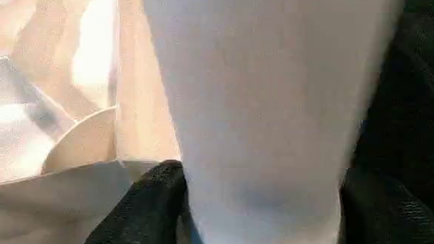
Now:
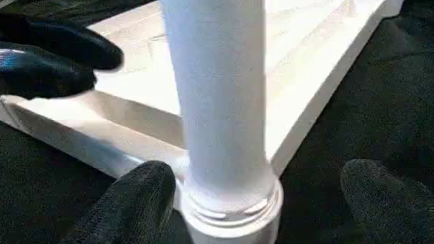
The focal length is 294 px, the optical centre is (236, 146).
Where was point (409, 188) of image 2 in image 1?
on the gripper
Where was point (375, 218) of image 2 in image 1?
on the gripper
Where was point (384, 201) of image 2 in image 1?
on the gripper
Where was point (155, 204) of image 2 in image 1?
on the gripper
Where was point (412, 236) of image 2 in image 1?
on the gripper
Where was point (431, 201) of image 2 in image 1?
on the gripper
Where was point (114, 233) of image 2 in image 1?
on the gripper
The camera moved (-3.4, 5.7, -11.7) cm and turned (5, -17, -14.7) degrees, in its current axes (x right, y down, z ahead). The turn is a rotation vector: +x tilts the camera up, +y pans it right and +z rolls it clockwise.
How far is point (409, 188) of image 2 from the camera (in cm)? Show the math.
Match in image 1: it moves with the camera, so can't triangulate
Estimated depth ~ 8.2 cm
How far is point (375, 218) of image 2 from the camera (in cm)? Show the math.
Match in image 1: it moves with the camera, so can't triangulate
Estimated depth ~ 8.6 cm
